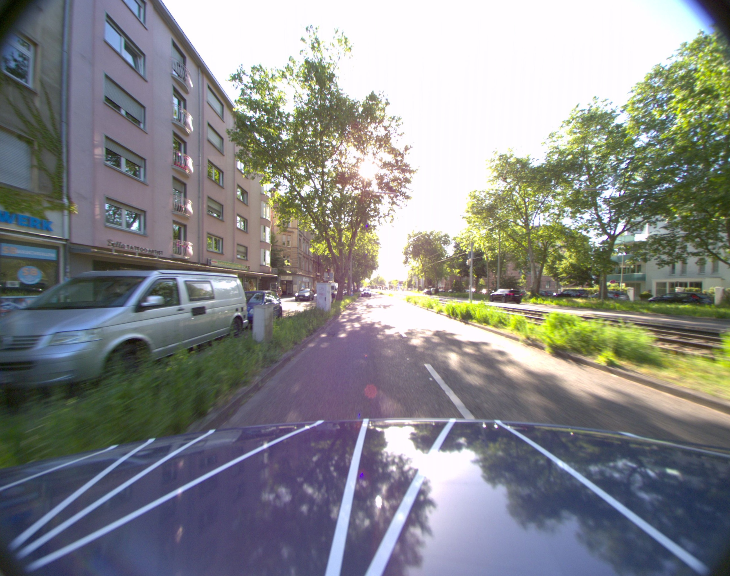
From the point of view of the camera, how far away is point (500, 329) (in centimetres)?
884

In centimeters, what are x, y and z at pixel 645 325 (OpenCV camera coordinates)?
(1151, 142, 1056)

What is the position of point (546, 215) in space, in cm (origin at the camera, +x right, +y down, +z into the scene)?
(2345, -980, 3342)

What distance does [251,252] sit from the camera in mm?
27370

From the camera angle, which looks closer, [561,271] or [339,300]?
[339,300]

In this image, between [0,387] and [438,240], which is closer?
[0,387]

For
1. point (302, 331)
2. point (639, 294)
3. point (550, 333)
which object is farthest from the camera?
point (639, 294)

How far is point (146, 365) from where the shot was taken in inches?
148

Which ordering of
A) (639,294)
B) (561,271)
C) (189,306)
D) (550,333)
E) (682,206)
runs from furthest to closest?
(561,271) → (639,294) → (682,206) → (550,333) → (189,306)

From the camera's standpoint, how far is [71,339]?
11.4ft

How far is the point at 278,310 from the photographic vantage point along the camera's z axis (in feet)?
39.2

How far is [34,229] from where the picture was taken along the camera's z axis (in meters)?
9.31

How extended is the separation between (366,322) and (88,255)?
39.2 feet

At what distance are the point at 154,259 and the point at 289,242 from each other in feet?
120

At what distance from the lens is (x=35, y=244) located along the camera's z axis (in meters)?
9.39

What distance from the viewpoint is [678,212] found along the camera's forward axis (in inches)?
613

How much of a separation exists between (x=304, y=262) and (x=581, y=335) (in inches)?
2029

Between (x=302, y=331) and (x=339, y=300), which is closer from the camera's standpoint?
(x=302, y=331)

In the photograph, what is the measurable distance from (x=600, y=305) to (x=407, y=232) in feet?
200

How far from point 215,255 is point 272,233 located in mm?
19613

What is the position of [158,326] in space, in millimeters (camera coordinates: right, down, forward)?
(-3858, 658, 4761)

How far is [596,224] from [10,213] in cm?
3922

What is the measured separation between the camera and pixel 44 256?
9680 mm
